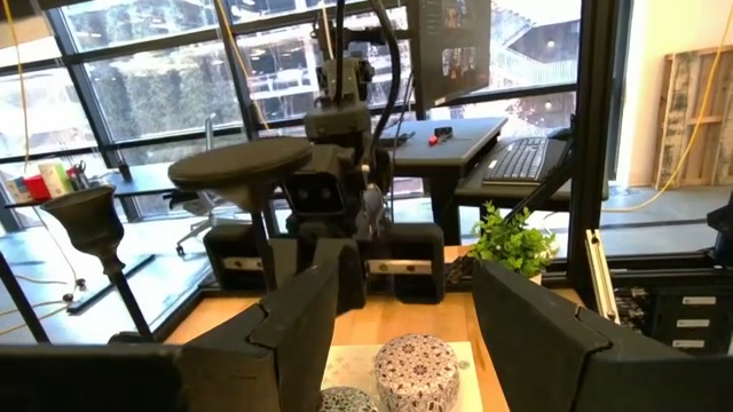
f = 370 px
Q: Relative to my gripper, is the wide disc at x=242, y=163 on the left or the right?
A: Left
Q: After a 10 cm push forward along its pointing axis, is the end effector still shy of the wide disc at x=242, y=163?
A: No
